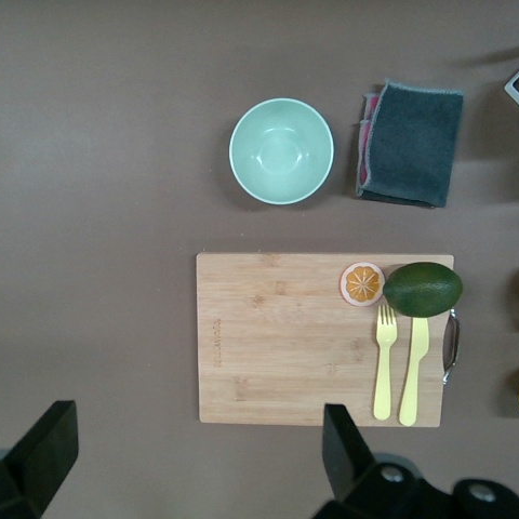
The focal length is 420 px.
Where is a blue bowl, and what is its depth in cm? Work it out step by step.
Pixel: (280, 145)
Opposite edges: (281, 98), (281, 203)
Span in the image = 203 - 98 = 105 px
True span ~ 12.2 cm
Distance from the camera = focal length * true span / span in the image = 420 * 12.2 / 105 = 48.8 cm
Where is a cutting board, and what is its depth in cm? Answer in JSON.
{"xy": [285, 348], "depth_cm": 56.5}
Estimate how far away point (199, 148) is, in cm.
54.5
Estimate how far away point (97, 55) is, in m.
0.535
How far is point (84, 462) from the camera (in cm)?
62.2
